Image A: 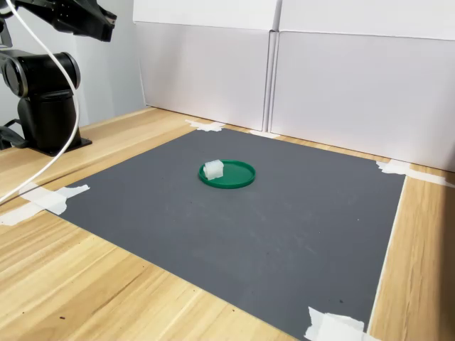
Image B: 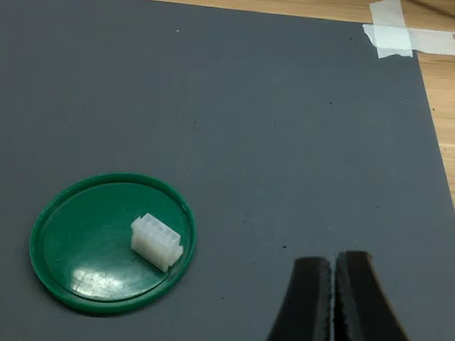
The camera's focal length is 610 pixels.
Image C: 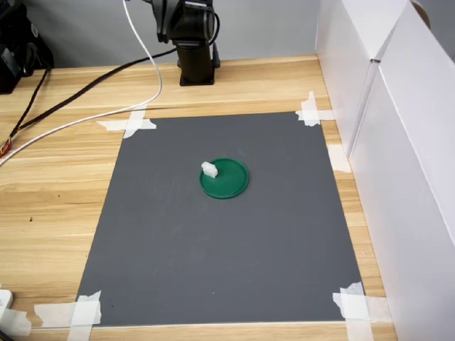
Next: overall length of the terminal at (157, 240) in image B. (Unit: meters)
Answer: 0.03 metres
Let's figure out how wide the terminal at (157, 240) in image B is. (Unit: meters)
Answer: 0.02 metres
